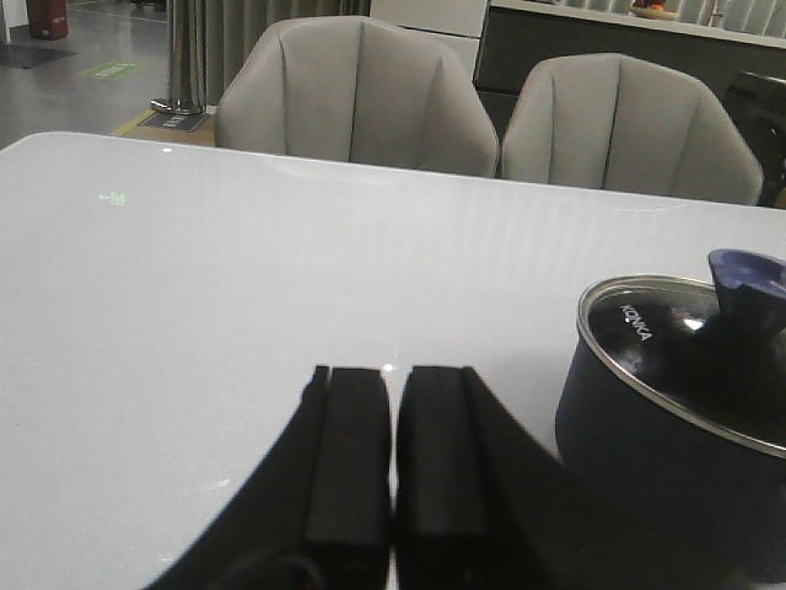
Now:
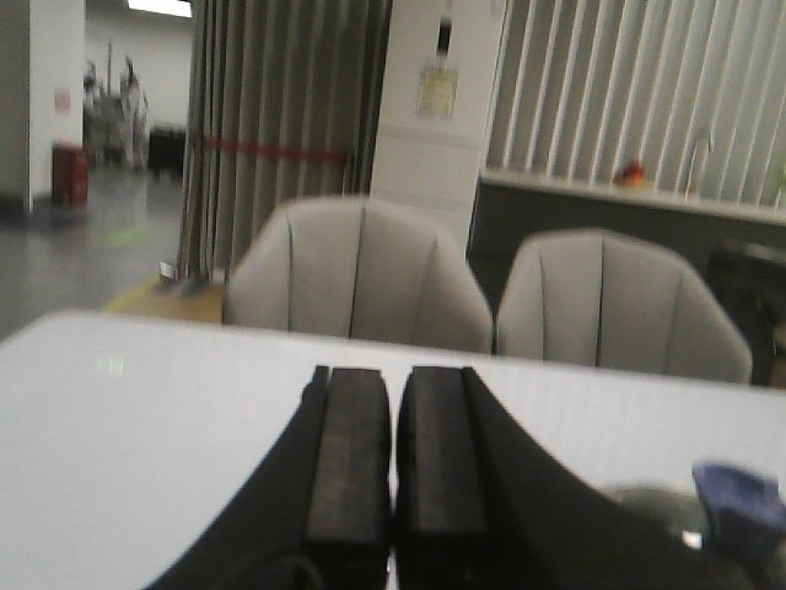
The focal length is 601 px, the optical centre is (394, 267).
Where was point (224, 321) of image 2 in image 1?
[217, 144]
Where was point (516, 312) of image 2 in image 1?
[524, 134]
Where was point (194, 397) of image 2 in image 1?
[191, 211]
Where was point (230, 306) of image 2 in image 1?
[222, 128]
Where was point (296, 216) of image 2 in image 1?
[289, 34]
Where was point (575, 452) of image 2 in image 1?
[577, 263]
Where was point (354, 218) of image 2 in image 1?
[352, 36]
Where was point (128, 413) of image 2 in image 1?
[124, 224]
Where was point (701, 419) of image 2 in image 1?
[706, 235]
